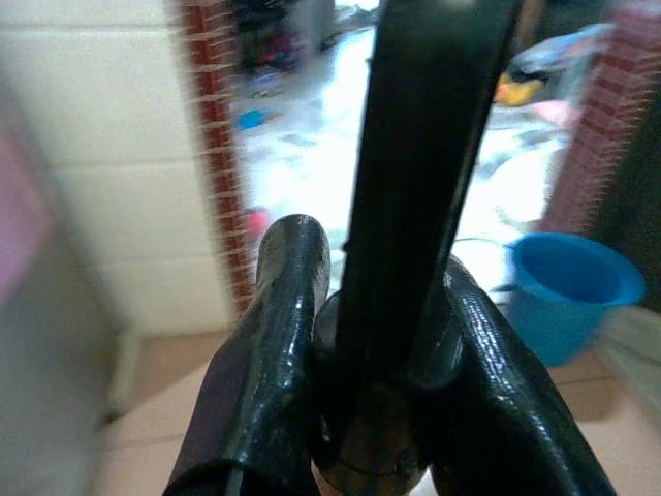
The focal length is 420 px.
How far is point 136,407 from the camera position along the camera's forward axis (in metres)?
0.918

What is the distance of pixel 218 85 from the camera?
2.341 feet

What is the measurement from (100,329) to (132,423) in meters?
0.223

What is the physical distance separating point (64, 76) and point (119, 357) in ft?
1.853

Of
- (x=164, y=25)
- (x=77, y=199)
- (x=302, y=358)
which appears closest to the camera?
(x=302, y=358)

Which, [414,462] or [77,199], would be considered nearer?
[414,462]

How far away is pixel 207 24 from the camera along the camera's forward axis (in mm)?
652

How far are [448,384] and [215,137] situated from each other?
78.3 cm

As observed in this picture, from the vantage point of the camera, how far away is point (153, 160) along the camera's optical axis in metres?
0.790

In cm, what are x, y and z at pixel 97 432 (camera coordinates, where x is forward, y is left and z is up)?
(79.2, 44.6, -34.5)

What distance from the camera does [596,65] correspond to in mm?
1006

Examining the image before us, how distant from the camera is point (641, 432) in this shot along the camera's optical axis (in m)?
0.900

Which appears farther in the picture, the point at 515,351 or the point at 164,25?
the point at 164,25

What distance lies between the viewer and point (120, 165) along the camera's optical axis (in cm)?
78.9

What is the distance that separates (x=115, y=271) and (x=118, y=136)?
0.326 m

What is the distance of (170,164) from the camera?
80.0 cm

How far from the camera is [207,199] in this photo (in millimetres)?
853

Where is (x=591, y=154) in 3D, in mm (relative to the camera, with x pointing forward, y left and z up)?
(1039, -640, 236)

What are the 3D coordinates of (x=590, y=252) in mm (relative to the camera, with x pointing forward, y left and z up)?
(1006, -617, -7)

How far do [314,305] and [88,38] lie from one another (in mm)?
770

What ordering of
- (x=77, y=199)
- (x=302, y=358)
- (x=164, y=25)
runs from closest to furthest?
(x=302, y=358) < (x=164, y=25) < (x=77, y=199)

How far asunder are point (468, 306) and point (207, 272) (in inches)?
37.66

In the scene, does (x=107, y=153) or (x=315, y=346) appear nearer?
(x=315, y=346)
